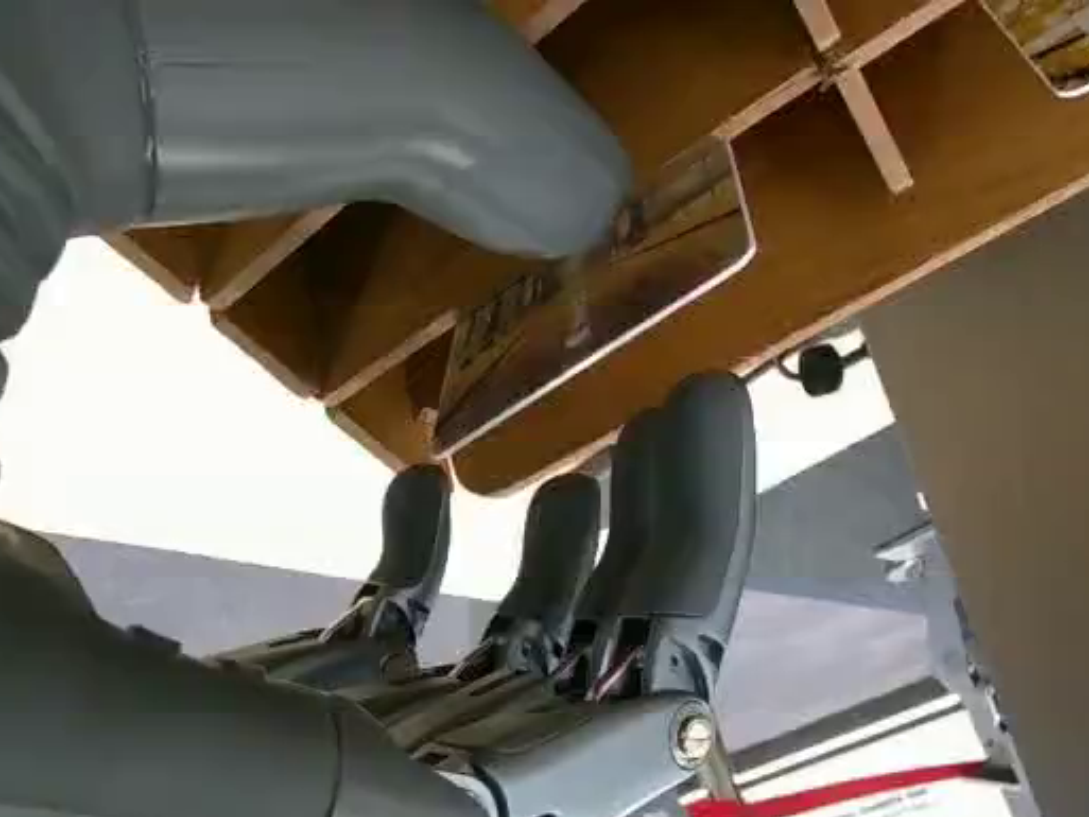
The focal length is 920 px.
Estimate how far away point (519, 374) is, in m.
0.13
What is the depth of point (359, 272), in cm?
16.7
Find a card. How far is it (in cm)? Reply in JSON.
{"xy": [597, 285], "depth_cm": 13.0}
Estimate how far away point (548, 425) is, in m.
0.17
